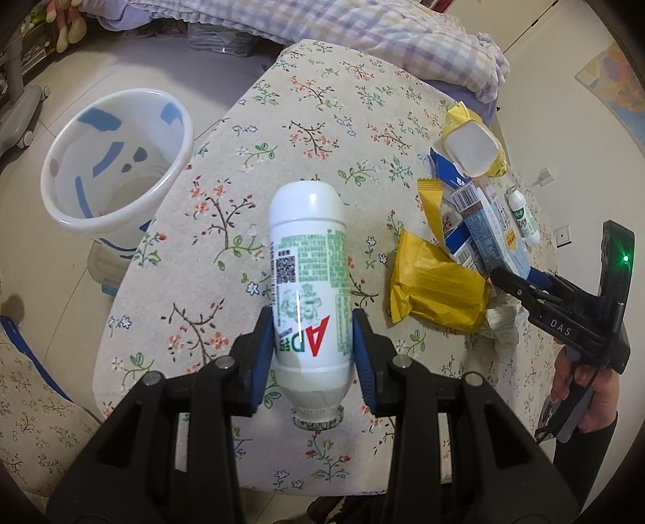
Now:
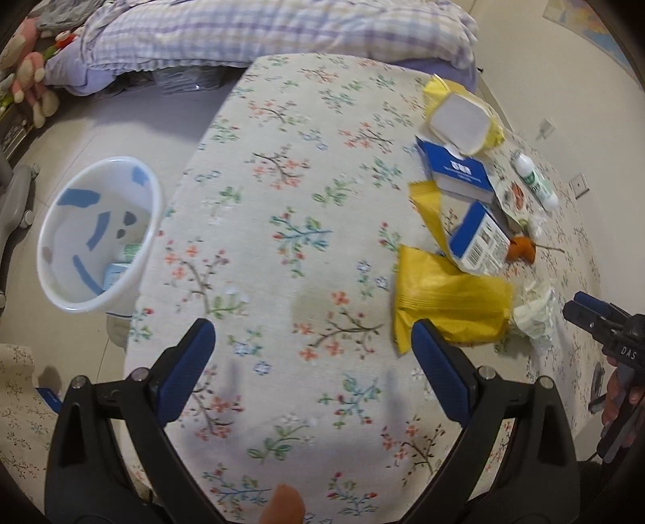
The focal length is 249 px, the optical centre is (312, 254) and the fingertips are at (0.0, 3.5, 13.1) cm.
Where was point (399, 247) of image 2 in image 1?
[401, 232]
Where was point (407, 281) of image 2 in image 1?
[404, 260]
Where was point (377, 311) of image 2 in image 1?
[376, 281]
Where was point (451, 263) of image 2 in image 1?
[443, 251]
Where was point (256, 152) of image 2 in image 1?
[294, 120]
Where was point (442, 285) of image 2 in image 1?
[433, 268]
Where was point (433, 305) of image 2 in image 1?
[423, 284]
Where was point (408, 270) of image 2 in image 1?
[406, 251]
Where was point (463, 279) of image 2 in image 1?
[451, 266]
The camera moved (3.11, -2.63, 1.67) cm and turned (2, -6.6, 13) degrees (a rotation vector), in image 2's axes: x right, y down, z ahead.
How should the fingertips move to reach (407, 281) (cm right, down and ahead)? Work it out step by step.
Same point in image 1: (404, 260)
Lens distortion: small
With the camera's turn undone = (404, 260) rotated by (-2, 6.6, -13) degrees = (438, 244)
Shift in y = 244 - 281 = -37 px
Pixels from centre = 244 - 254 = -10 px
Depth = (focal length * move down - pixels from centre * move ahead) / shift = (249 * (-2.63) - (-10) * 1.67) / (-37) = (-654.87 - (-16.7)) / (-37) = -638.17 / (-37) = 17.2 cm
Right of the camera: about 6.9 cm
Down from the camera: about 2.0 cm
From the fingertips = (right, down, depth) - fingertips = (6.9, 2.0, 17.2) - (0.0, 3.5, 13.1) = (6.9, -1.5, 4.1) cm
Is that point where the fingertips would close? no
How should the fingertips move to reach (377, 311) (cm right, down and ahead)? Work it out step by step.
Same point in image 1: (376, 281)
Lens distortion: small
With the camera's turn undone = (376, 281) rotated by (-2, 6.6, -13) degrees = (413, 272)
Shift in y = 272 - 311 = -39 px
Pixels from centre = 272 - 254 = 18 px
Depth = (focal length * move down - pixels from centre * move ahead) / shift = (249 * (-2.63) - 18 * 1.67) / (-39) = (-654.87 - 30.06) / (-39) = -684.93 / (-39) = 17.6 cm
Right of the camera: about 4.8 cm
Down from the camera: about 4.2 cm
From the fingertips = (right, down, depth) - fingertips = (4.8, 4.2, 17.6) - (0.0, 3.5, 13.1) = (4.8, 0.7, 4.5) cm
Is that point where the fingertips would close? no
